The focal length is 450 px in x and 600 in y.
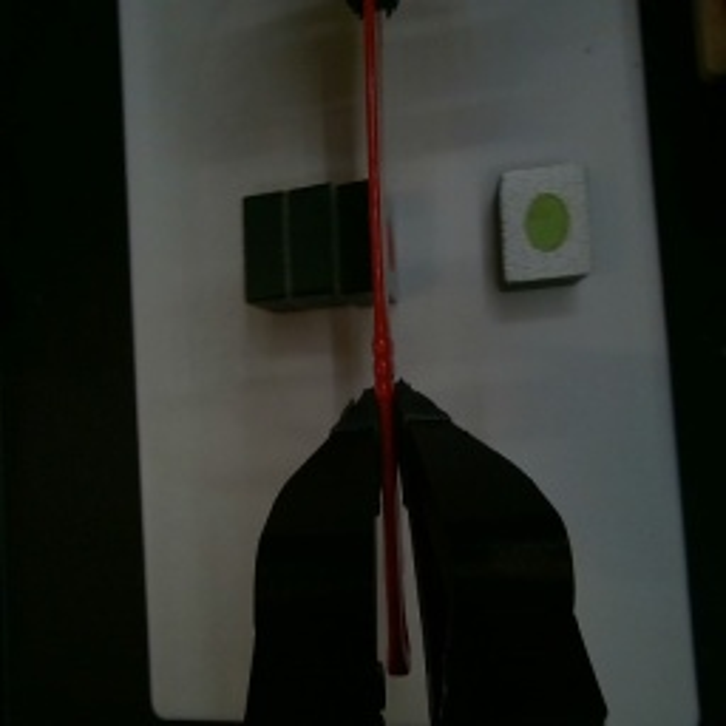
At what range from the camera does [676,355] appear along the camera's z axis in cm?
19.9

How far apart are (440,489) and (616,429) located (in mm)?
158

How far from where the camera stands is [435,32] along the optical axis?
0.224 meters

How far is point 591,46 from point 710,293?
101 mm

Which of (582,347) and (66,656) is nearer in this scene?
(582,347)

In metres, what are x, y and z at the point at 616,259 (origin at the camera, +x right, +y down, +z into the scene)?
(0.117, -0.036, 0.205)

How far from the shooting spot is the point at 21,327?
26.9cm

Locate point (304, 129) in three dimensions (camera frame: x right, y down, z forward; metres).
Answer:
(-0.033, -0.094, 0.236)

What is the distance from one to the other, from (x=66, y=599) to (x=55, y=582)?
1.1 centimetres

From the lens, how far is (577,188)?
19.4cm

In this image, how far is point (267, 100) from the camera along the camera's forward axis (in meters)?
0.241

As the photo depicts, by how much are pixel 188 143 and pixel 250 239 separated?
8.1 cm

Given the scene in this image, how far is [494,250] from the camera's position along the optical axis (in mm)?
216

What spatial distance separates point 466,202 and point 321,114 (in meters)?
0.084

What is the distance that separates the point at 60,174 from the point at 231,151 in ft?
0.371

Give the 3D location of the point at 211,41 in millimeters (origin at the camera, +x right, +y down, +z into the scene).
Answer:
(-87, -137, 248)

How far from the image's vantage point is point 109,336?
25.7cm

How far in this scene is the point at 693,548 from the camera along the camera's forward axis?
0.196 metres

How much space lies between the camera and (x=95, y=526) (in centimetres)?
25.6

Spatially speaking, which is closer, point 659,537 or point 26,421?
point 659,537
